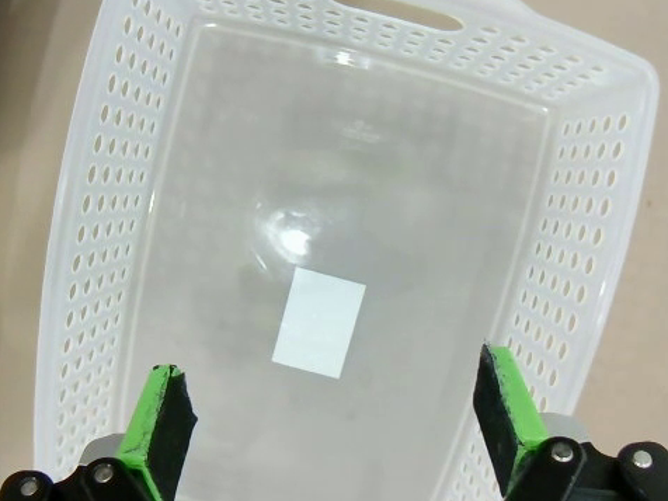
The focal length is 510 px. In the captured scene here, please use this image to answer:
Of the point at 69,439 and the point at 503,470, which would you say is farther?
the point at 69,439

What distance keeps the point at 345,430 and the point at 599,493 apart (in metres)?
0.20

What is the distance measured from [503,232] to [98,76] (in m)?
0.20

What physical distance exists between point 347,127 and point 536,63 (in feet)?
0.31

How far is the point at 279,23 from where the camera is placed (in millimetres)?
225

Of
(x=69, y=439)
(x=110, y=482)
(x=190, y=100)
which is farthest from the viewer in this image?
(x=190, y=100)

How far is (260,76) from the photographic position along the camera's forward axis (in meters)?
0.24

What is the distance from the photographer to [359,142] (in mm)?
242

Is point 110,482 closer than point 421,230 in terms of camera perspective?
Yes

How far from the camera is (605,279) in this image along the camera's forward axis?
17.7 centimetres

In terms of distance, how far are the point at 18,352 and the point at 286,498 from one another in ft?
0.59

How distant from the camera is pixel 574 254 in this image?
203 mm

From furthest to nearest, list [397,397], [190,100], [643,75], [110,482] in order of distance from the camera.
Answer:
[397,397], [190,100], [643,75], [110,482]

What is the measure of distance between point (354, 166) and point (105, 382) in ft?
0.55

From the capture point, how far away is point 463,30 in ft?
0.61

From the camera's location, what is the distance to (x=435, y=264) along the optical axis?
251 mm

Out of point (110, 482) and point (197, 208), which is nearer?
point (110, 482)

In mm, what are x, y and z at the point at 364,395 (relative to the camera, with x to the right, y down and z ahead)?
(16, 76, 260)

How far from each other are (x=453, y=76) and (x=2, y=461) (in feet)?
1.18

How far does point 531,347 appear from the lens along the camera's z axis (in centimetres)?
22.3

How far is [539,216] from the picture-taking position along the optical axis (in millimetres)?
243

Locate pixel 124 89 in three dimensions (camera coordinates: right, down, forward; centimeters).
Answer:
(-8.5, -6.6, 19.0)

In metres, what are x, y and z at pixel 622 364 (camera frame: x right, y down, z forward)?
(0.169, 0.066, 0.261)
